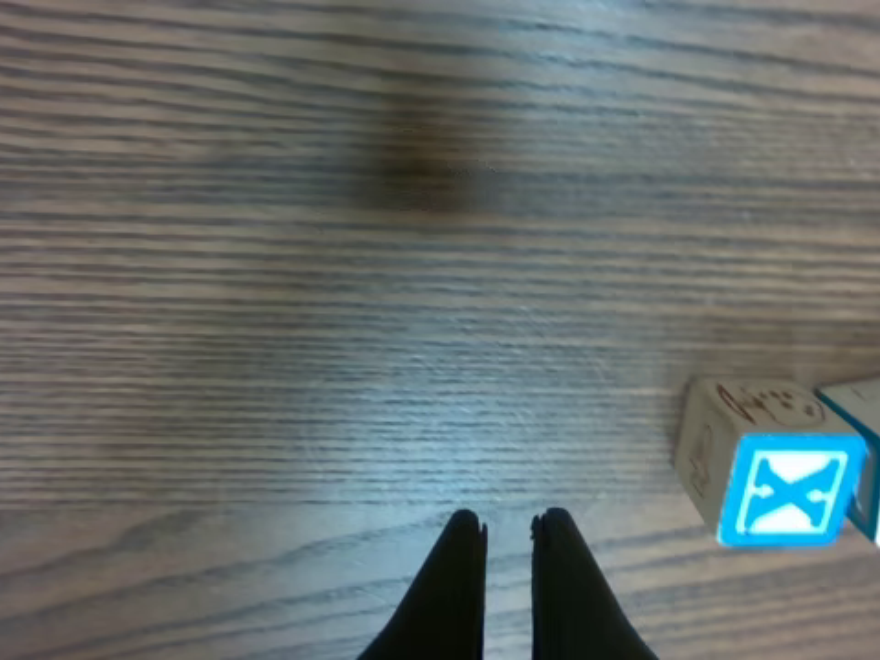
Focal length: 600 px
Question: How broad is the block at column 769, row 457, in millimeters?
Answer: 44

Question: Estimate the distance between the camera and the block at column 769, row 457. Answer in millimeters.
Answer: 130

